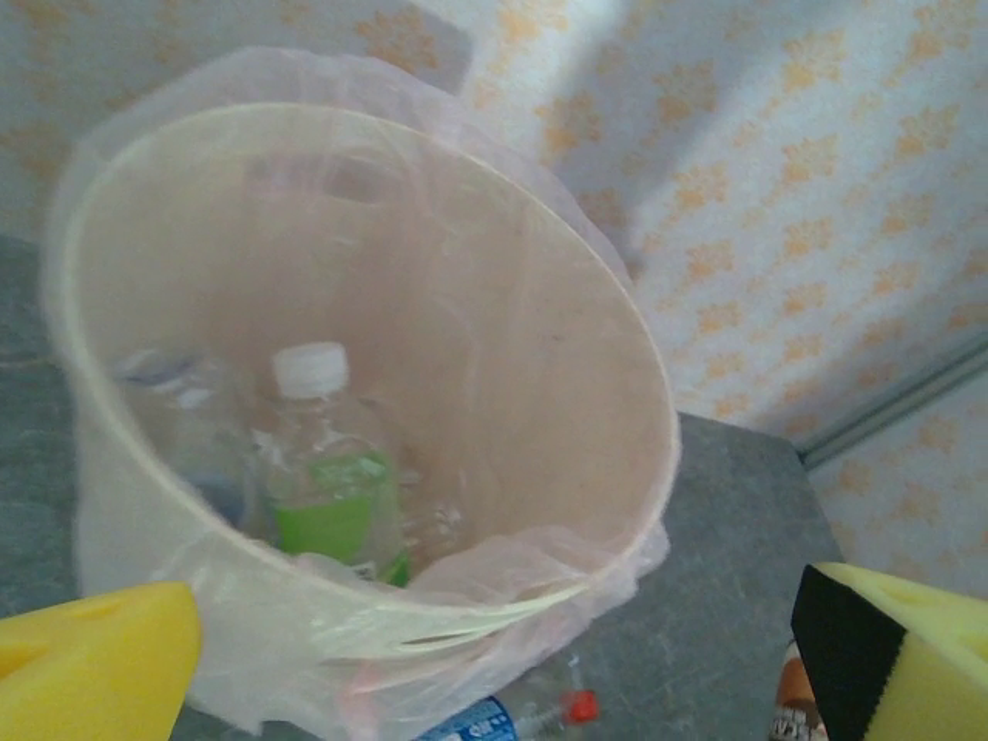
To push the thin liner at <618, 564> away from the green-label bottle at <324, 502>, which side of the thin liner at <618, 564> does my hand go on, left or right, from the camera's view?
left

If I draw an arrow from the gripper to the thin liner at <618, 564>, does it point right or left?
right

To approach the green-label bottle at <324, 502> from its side facing toward the gripper, should you come in from the left or right, in the camera's view?
right

